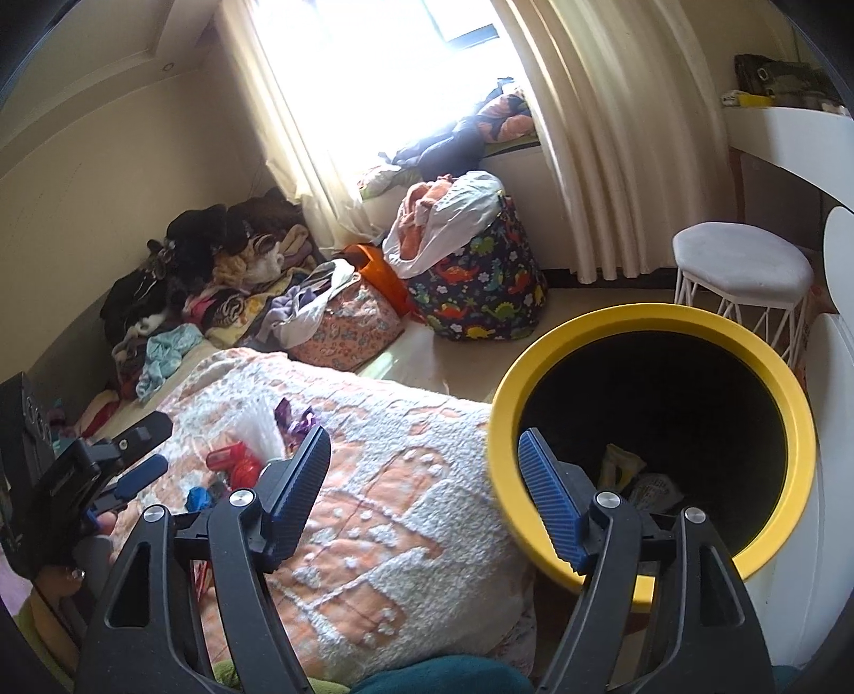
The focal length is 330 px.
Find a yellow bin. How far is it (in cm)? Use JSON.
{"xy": [680, 386], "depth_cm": 26.2}
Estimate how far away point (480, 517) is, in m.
0.236
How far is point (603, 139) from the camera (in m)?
0.770
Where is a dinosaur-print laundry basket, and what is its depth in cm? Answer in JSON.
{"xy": [484, 290], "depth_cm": 109.4}
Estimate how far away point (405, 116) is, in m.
1.465
